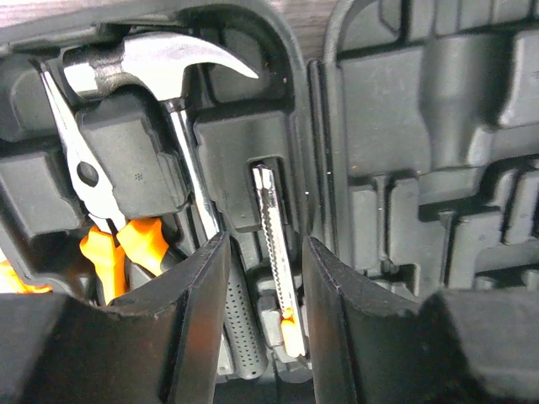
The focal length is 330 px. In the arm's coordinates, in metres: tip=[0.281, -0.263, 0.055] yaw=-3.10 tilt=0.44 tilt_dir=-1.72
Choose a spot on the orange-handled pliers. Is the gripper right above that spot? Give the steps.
Orange-handled pliers: pixel (139, 237)
Spot straight below the gripper: (262, 226)
Error right in the image ≈ -0.060 m
Error up in the image ≈ -0.004 m
Image right, in the arm's axes = (cos(yaw), sin(yaw)) = (cos(-3.10), sin(-3.10)) = (-0.999, -0.042)
Image up, in the arm's axes = (-sin(yaw), cos(yaw)) = (0.042, -0.999)
Move = error right × image right + error up × image up = -0.060 × (-0.999, -0.042) + (-0.004) × (0.042, -0.999) = (0.060, 0.007) m
Goal = tip + move = (0.281, -0.263) + (0.060, 0.007) = (0.341, -0.256) m
Distance to move = √(0.060² + 0.007²) = 0.060 m
Lined up (within 0.02 m)? 0.060 ≥ 0.02, so no
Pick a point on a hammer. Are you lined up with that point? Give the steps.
Hammer: pixel (152, 61)
Spot straight below the gripper: (262, 226)
Error right in the image ≈ -0.043 m
Error up in the image ≈ 0.075 m
Image right, in the arm's axes = (cos(yaw), sin(yaw)) = (cos(-3.10), sin(-3.10)) = (-0.999, -0.042)
Image up, in the arm's axes = (-sin(yaw), cos(yaw)) = (0.042, -0.999)
Move = error right × image right + error up × image up = -0.043 × (-0.999, -0.042) + 0.075 × (0.042, -0.999) = (0.046, -0.073) m
Goal = tip + move = (0.281, -0.263) + (0.046, -0.073) = (0.327, -0.336) m
Distance to move = √(0.046² + (-0.073)²) = 0.086 m
Lined up (within 0.02 m)? 0.086 ≥ 0.02, so no
